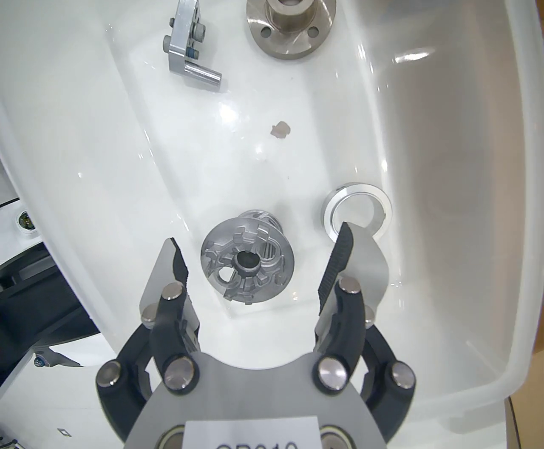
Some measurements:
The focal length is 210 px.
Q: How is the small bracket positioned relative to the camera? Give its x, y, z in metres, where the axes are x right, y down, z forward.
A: (-0.050, -0.117, 0.123)
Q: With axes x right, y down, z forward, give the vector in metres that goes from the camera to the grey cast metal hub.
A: (-0.012, 0.028, 0.131)
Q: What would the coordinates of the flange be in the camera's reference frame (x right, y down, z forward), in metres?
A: (0.016, -0.125, 0.119)
